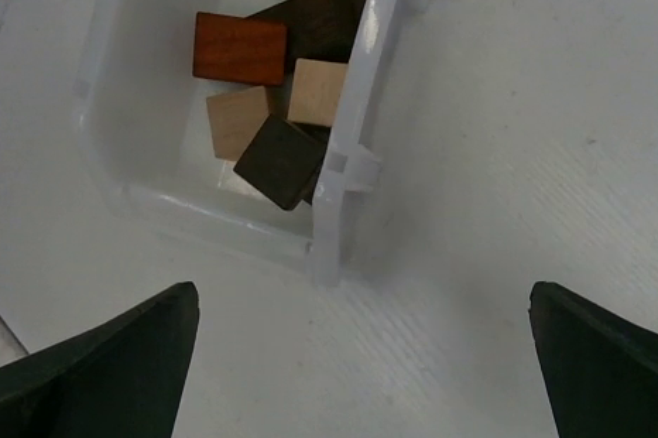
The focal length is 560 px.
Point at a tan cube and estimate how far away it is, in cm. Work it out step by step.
Position in the image: (318, 86)
Edges: (311, 123), (322, 61)
Size in pixels = sqrt((322 - 311)^2 + (123 - 61)^2) = 63 px
Real size: about 2.9 cm
Depth = focal length * real size / size in pixels = 560 * 2.9 / 63 = 25.8 cm
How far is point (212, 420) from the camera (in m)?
0.294
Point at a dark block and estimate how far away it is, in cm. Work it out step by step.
Position in the image: (283, 160)
Edges: (263, 193), (305, 133)
Size in pixels = sqrt((305 - 263)^2 + (193 - 133)^2) = 73 px
Real size: about 3.0 cm
Depth = focal length * real size / size in pixels = 560 * 3.0 / 73 = 23.0 cm
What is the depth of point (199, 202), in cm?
28.3
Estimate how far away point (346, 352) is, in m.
0.282
